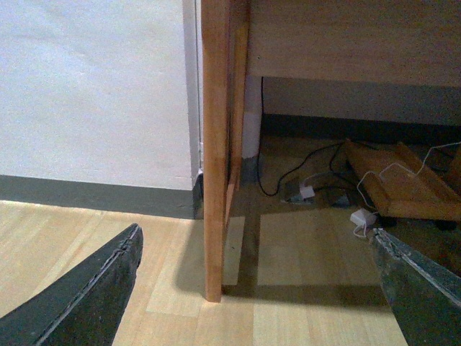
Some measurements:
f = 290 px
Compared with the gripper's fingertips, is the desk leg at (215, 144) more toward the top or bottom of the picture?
top
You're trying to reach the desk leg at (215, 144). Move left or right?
left
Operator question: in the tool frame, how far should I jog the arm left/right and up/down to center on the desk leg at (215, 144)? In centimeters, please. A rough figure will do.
3 cm to the left, 12 cm down
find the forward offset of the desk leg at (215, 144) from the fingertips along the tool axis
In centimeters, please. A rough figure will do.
36 cm
